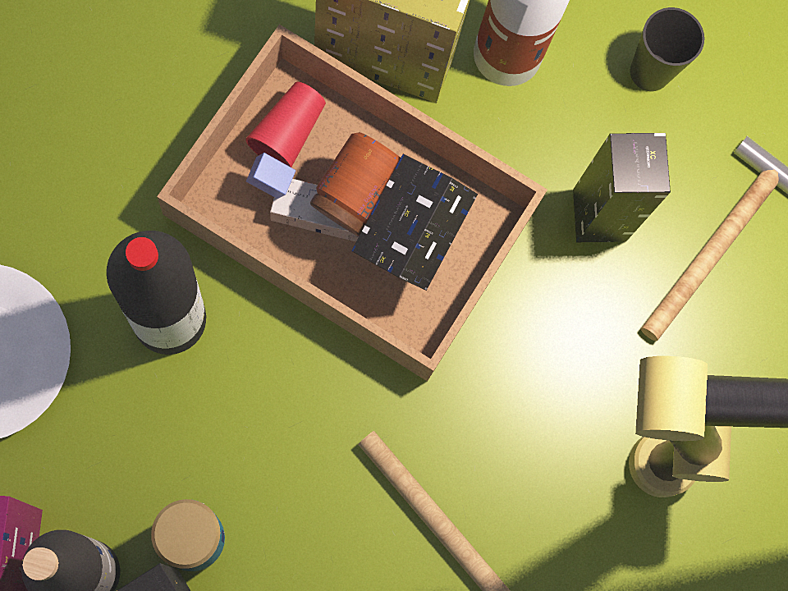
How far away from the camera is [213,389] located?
1625 millimetres

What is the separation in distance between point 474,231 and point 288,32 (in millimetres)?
331

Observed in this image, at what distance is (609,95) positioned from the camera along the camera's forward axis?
5.726ft

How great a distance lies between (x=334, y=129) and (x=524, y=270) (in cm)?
29.4

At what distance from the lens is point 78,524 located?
1579 mm

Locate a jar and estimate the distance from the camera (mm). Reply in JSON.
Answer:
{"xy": [355, 182], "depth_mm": 1564}

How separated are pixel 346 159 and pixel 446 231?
0.463 ft

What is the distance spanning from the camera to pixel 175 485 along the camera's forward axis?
159.6 centimetres

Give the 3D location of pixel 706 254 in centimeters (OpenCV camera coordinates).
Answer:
(38.3, -5.0, 168.1)

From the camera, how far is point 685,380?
118.3cm

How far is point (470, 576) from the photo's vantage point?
1.582 m

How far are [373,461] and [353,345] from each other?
0.143 metres

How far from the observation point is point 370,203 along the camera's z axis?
1572 mm

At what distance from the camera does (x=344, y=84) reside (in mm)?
1681

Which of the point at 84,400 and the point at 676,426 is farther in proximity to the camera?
the point at 84,400

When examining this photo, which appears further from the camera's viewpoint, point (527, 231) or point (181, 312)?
point (527, 231)

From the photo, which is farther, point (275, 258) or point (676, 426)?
point (275, 258)

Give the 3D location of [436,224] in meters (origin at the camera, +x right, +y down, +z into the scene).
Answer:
(0.048, -0.080, 1.544)
